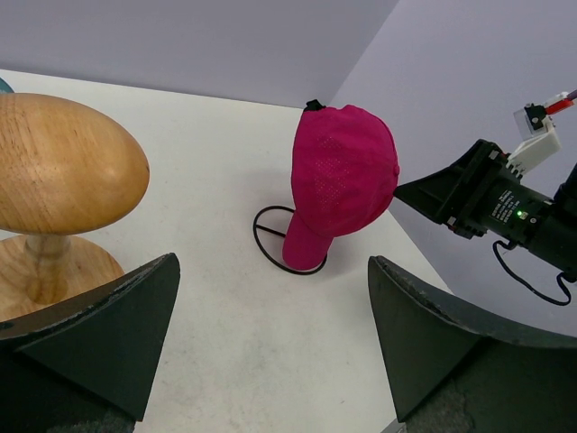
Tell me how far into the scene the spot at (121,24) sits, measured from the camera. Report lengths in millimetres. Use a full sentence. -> From where the picture was taken, the spot at (121,24) is about 577 millimetres away.
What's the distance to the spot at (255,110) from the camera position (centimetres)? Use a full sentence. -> The z-distance from the camera to the spot at (255,110) is 83.7 centimetres.
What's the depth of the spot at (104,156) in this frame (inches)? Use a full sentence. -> The spot at (104,156) sits 9.0 inches from the camera.
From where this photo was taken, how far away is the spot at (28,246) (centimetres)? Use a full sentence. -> Relative to the camera, the spot at (28,246) sits at a depth of 28.2 centimetres.
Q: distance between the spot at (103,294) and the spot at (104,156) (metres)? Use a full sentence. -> The distance of the spot at (103,294) from the spot at (104,156) is about 0.160 metres.
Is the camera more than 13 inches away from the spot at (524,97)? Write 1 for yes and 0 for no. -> 1
